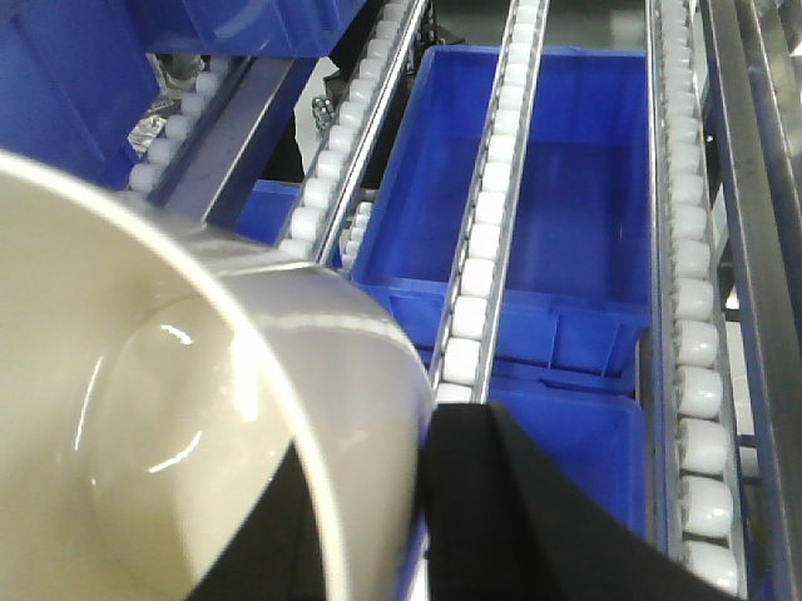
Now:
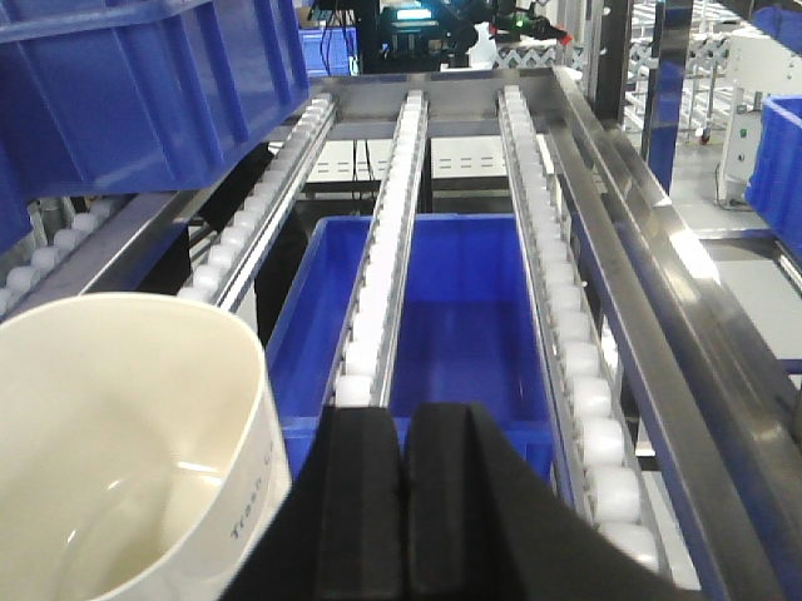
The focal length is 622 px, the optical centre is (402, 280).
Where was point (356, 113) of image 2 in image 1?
out of view
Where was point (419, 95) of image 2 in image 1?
out of view
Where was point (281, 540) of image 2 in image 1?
on the gripper
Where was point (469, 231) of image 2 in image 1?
[589, 68]
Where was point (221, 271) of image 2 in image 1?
[342, 157]
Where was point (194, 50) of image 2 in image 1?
out of view
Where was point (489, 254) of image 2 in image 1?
[608, 95]
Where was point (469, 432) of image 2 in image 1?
on the gripper
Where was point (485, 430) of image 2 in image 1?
on the gripper
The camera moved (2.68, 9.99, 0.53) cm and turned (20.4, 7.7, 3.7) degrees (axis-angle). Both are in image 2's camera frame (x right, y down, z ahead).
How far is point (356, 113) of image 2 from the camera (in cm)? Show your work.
Match in image 1: out of view, so can't triangulate
Depth ≈ 95.8 cm
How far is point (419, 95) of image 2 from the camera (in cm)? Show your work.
Match in image 1: out of view, so can't triangulate
Depth ≈ 91.0 cm
